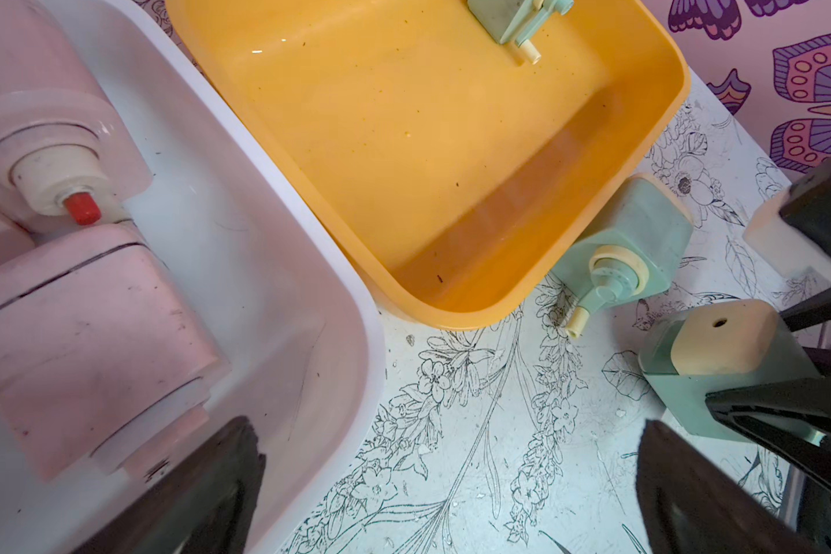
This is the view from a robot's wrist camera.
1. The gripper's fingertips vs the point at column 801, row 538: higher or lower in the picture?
In the picture, the gripper's fingertips appear higher than the point at column 801, row 538.
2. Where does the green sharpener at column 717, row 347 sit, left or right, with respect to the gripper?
The answer is right.
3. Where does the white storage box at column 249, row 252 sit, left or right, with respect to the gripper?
The answer is left.
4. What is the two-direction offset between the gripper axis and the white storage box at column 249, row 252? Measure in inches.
The gripper should go 4.5 inches left and 1.1 inches down.
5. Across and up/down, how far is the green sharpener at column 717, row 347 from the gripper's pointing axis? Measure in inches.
To center the green sharpener at column 717, row 347 on the tool axis, the gripper moves 6.5 inches right and 3.3 inches down.
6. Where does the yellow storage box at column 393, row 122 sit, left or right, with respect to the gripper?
The answer is left.
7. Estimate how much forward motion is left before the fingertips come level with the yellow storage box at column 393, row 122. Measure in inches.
It's 8.9 inches.
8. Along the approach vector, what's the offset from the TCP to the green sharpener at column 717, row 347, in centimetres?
About 11.6 centimetres along the axis.
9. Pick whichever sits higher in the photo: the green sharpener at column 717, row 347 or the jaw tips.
In the photo, the green sharpener at column 717, row 347 appears higher than the jaw tips.
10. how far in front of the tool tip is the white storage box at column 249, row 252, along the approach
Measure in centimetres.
12.8 centimetres along the approach axis.
